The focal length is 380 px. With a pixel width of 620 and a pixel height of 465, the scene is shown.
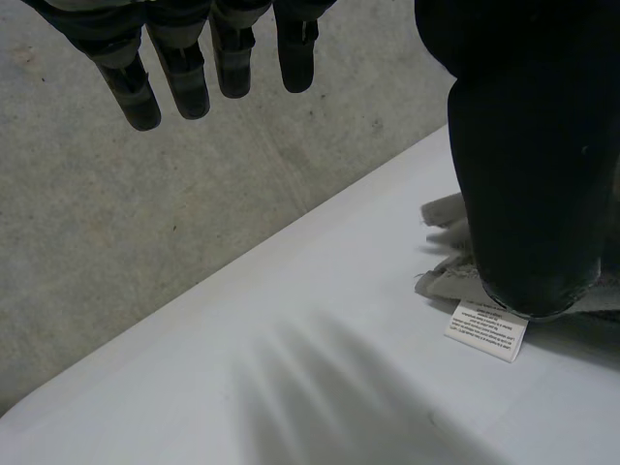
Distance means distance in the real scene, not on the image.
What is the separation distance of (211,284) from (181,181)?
17.5 centimetres

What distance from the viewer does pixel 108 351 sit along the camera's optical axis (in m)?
0.564

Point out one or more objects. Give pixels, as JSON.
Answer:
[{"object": "white care label", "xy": [486, 332]}]

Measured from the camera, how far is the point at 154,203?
61.0cm

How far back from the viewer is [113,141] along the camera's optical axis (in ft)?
1.900

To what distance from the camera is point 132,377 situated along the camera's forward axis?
1.459 feet

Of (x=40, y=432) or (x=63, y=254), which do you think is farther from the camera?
(x=63, y=254)

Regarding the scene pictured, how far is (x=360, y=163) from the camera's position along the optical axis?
73.6 cm

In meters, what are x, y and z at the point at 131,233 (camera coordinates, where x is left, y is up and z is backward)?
(0.286, 0.003, -0.602)

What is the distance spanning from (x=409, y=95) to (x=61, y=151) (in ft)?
2.036

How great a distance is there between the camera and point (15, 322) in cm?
55.8

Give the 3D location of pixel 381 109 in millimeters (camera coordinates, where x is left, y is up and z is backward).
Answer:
(-137, 245, -739)

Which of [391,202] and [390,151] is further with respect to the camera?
[390,151]

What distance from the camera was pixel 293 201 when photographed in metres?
0.695

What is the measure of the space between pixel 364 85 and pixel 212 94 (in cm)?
28.7

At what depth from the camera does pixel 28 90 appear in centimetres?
53.3

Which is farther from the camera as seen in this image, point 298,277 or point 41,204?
point 41,204

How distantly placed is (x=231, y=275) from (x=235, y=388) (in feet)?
0.950
